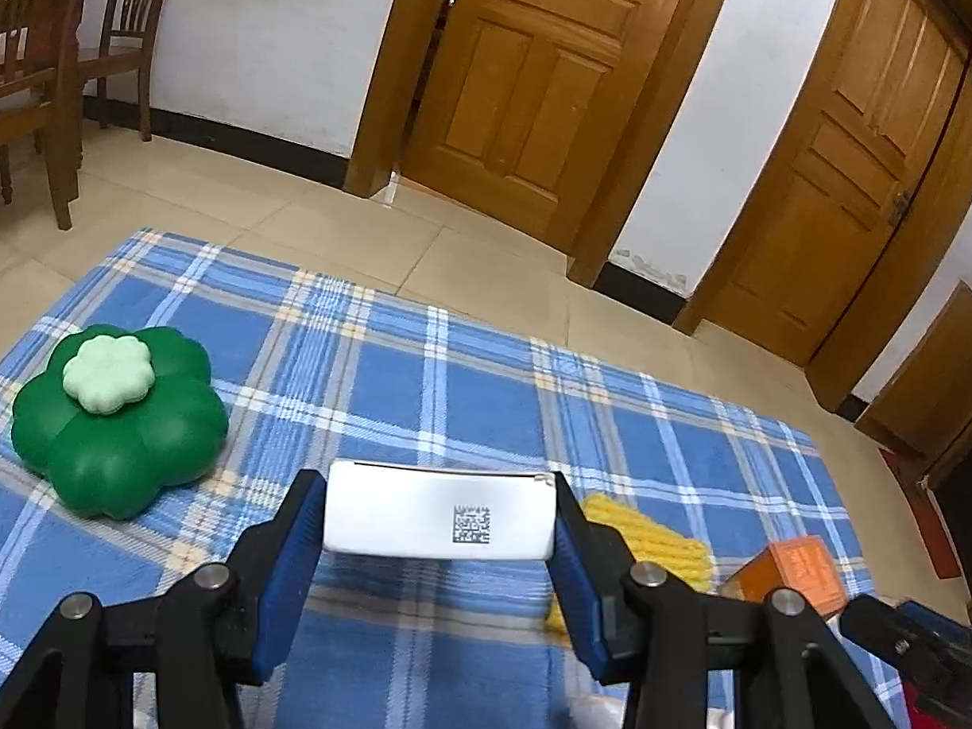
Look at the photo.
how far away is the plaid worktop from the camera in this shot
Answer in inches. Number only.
9.9
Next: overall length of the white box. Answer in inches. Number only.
1.9
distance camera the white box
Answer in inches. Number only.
3.9
